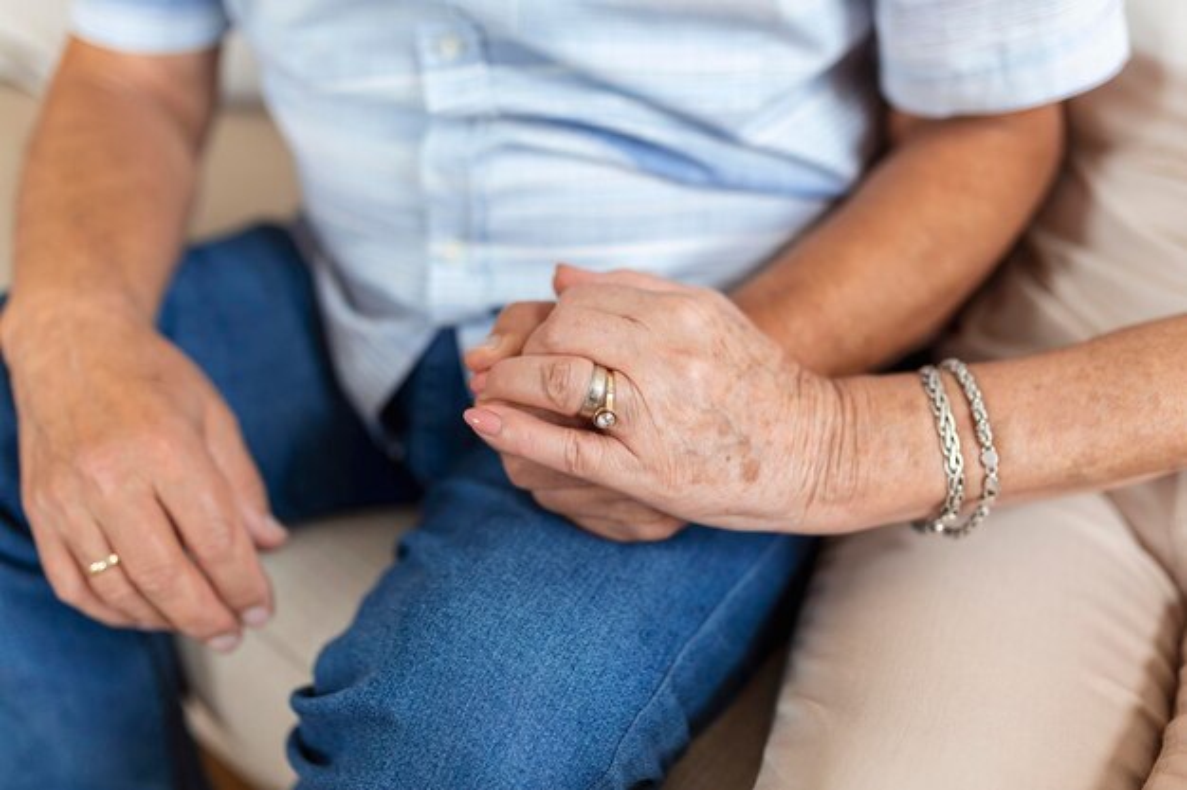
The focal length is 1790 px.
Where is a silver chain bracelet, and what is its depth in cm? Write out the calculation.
Position in the image: (956, 451)
Edge pixels: (954, 360), (966, 533)
Size in pixels = √((966 - 954)² + (533 - 360)²) = 173 px
True size ≈ 6.3 cm
Distance = focal length · true size / size in pixels = 1790 · 6.3 / 173 = 65.2 cm
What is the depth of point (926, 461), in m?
0.651
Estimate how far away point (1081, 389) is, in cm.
64.5
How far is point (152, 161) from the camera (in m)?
0.831
